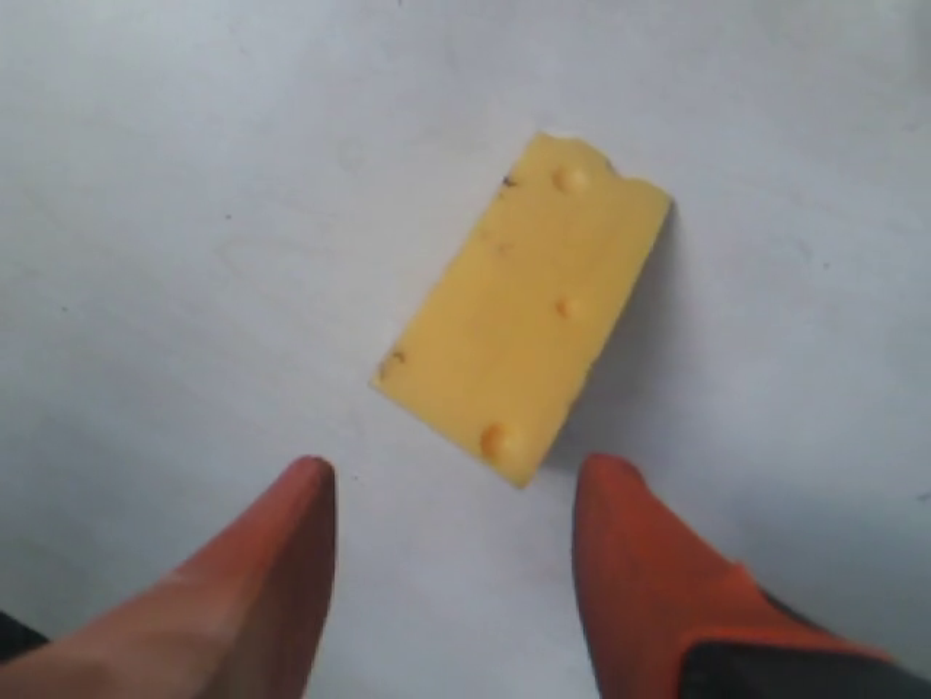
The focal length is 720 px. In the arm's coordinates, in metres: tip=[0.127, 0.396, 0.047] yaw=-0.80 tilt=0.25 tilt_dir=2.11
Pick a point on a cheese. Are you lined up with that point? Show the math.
Cheese: at (524, 306)
Where the gripper would land: (514, 385)
Offset right in the picture: about 0.006 m
Offset up in the picture: about 0.029 m
Picture right, in the arm's axes = (cos(yaw), sin(yaw)) = (cos(-0.80), sin(-0.80)) = (0.697, -0.717)
Picture up, in the arm's axes = (-sin(yaw), cos(yaw)) = (0.717, 0.697)
Move = offset right * picture right + offset up * picture up = 0.006 * (0.697, -0.717) + 0.029 * (0.717, 0.697) = (0.025, 0.016) m
Target = tip + move = (0.127, 0.396) + (0.025, 0.016) = (0.152, 0.412) m
Length of the move = sqrt(0.025^2 + 0.016^2) = 0.030 m
Lined up (within 0.02 m)? 0.030 >= 0.02, so no
